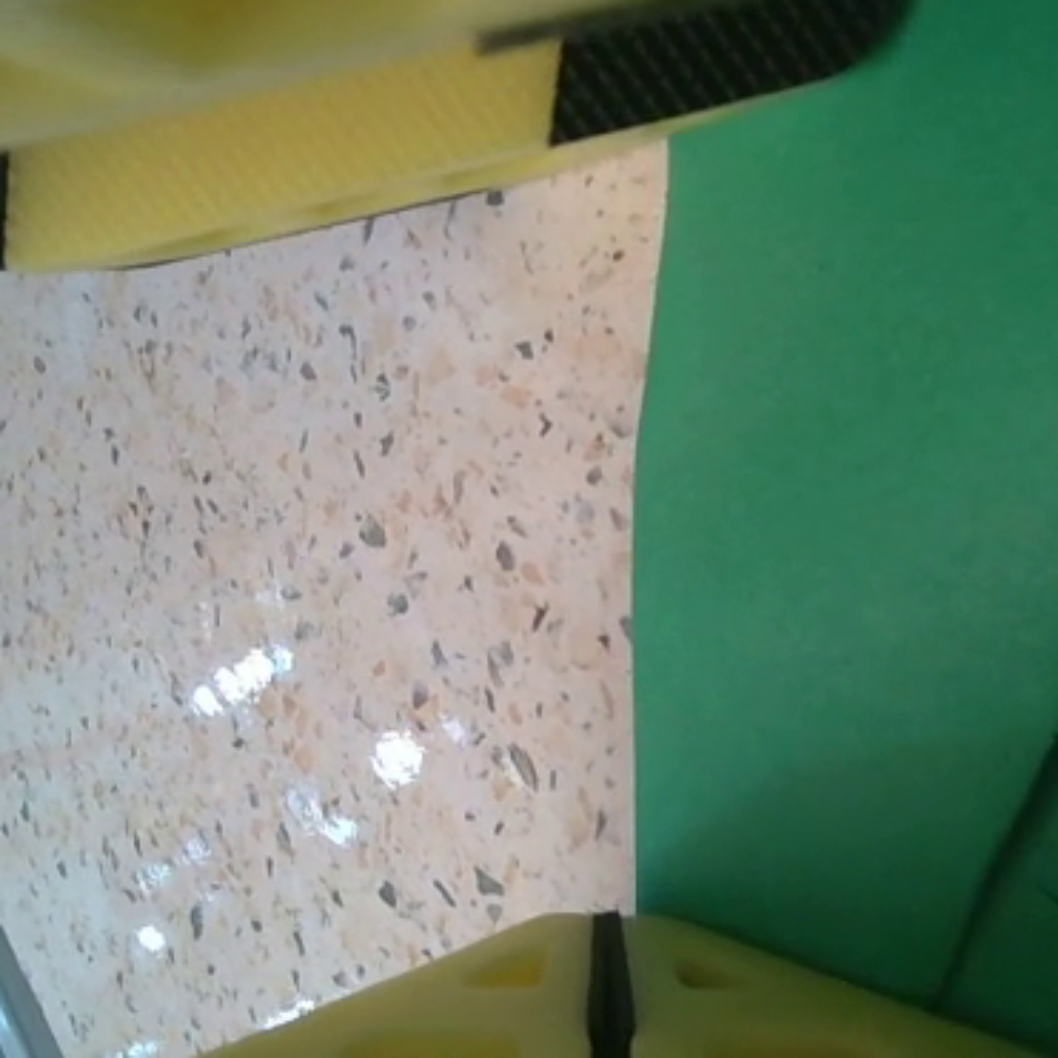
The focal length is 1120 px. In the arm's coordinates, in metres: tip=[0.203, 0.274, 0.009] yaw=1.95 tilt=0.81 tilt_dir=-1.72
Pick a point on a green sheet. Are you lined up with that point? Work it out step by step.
Green sheet: at (953, 280)
Going straight down, the gripper lands at: (632, 960)
Offset right in the image ≈ 0.029 m
Offset up in the image ≈ 0.053 m
Image right, in the arm's axes = (cos(yaw), sin(yaw)) = (cos(1.95), sin(1.95)) = (-0.370, 0.929)
Image up, in the arm's axes = (-sin(yaw), cos(yaw)) = (-0.929, -0.370)
Move = offset right × image right + offset up × image up = 0.029 × (-0.370, 0.929) + 0.053 × (-0.929, -0.370) = (-0.060, 0.007) m
Target = tip + move = (0.203, 0.274) + (-0.060, 0.007) = (0.143, 0.281) m
Length of the move = √((-0.060)² + 0.007²) = 0.060 m
Lined up (within 0.02 m)? 0.060 ≥ 0.02, so no
